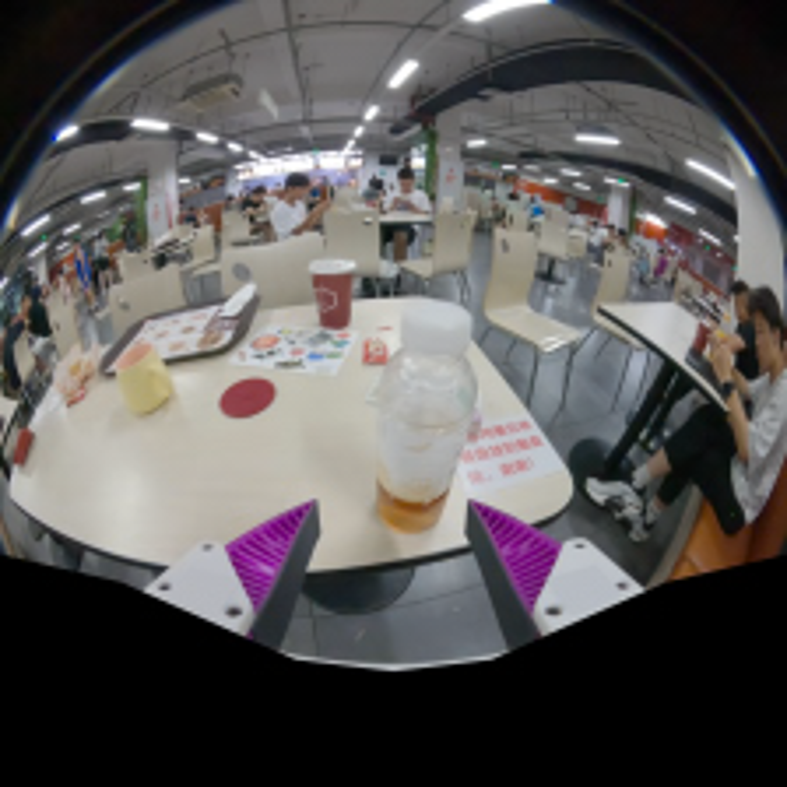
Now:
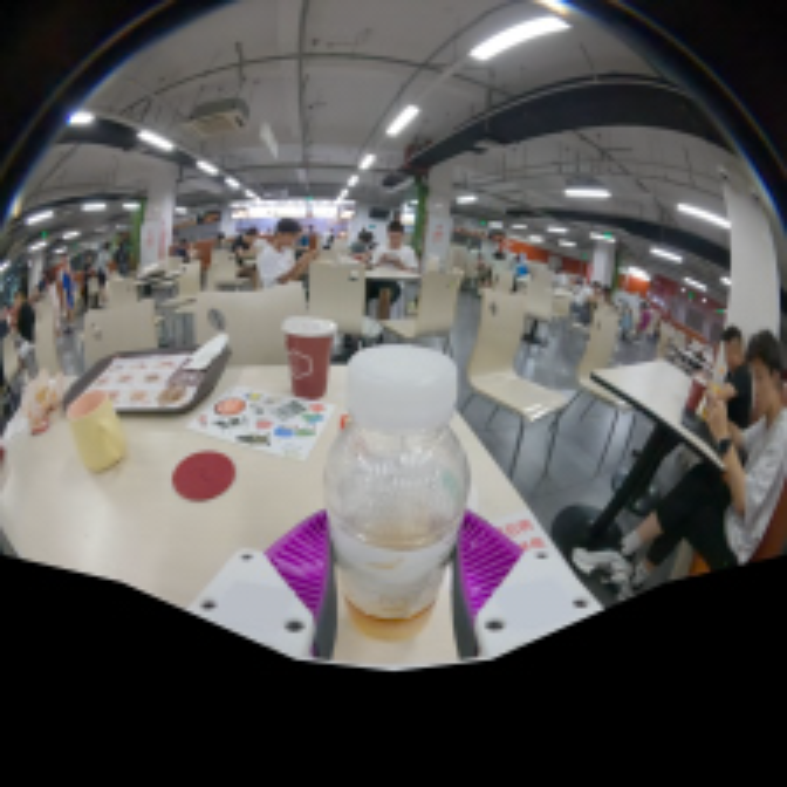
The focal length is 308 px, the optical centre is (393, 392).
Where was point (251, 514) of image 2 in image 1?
[292, 421]
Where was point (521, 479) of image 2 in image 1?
[539, 410]
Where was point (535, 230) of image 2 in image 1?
[549, 172]
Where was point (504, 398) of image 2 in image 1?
[520, 332]
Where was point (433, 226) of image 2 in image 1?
[445, 170]
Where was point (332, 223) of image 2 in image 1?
[341, 172]
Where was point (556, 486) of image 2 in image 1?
[573, 419]
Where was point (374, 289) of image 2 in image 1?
[388, 233]
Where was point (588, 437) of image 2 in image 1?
[605, 374]
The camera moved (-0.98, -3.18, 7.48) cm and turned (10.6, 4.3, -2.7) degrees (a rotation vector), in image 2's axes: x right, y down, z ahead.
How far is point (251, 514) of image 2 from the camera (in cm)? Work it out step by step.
In image 1: (292, 421)
Lens distortion: too large to triangulate
Depth ≈ 28.9 cm
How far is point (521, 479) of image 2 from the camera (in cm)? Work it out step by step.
In image 1: (539, 410)
Lens distortion: too large to triangulate
Depth ≈ 155.8 cm
